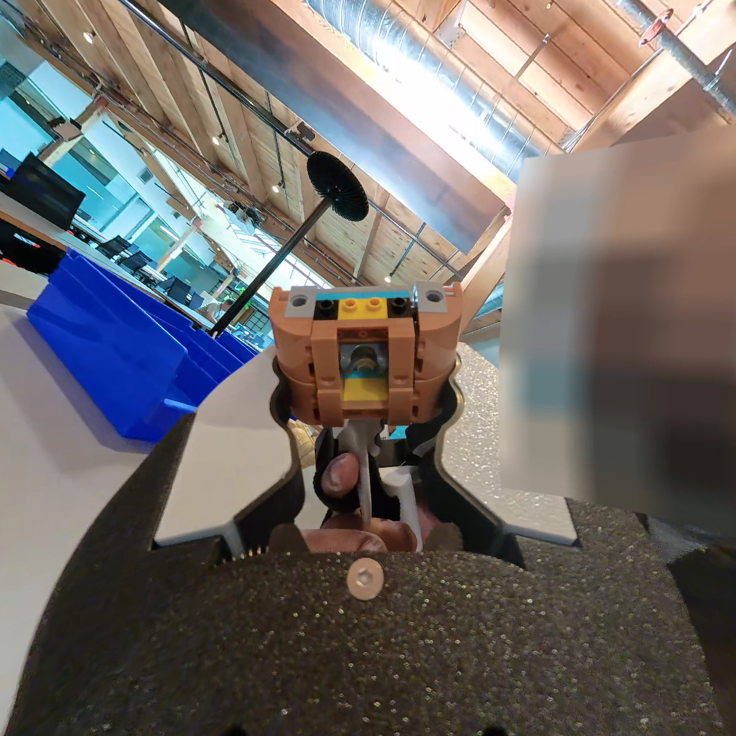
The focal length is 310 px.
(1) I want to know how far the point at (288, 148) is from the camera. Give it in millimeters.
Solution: ~4383 mm
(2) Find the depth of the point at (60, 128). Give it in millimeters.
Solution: ~4171 mm
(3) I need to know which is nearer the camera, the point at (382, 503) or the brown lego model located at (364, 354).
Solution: The brown lego model located at (364, 354)
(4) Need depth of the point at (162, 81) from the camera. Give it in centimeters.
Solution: ~470.9 cm
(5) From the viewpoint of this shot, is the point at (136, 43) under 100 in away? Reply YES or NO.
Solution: NO
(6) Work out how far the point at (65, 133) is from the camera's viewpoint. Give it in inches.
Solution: ~165.5 in
